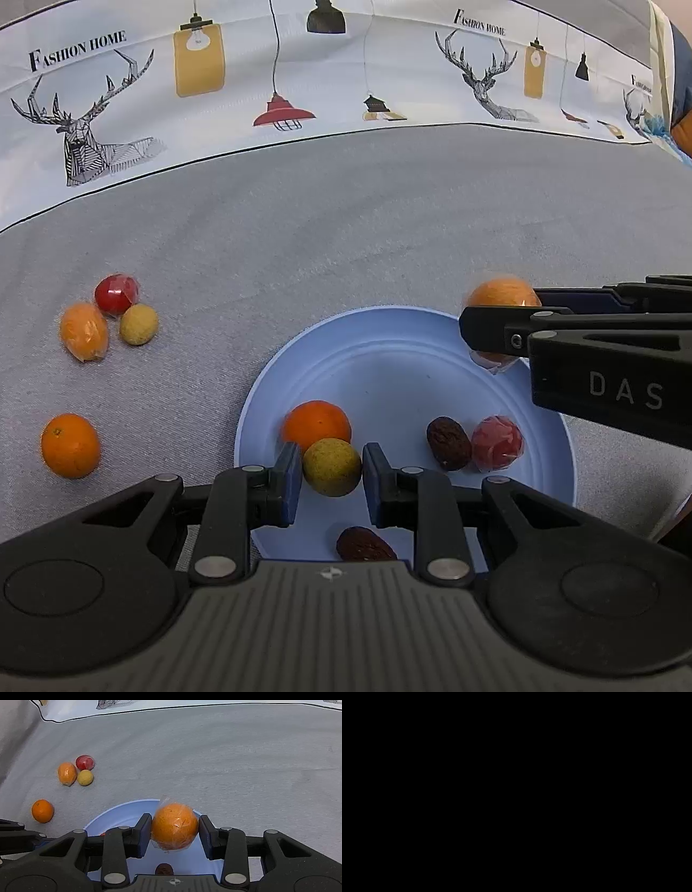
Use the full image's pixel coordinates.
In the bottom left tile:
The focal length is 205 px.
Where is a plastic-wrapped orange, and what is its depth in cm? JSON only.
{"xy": [174, 826], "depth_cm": 12.7}
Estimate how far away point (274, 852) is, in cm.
7.0
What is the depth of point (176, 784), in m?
0.311
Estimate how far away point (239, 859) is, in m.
0.069
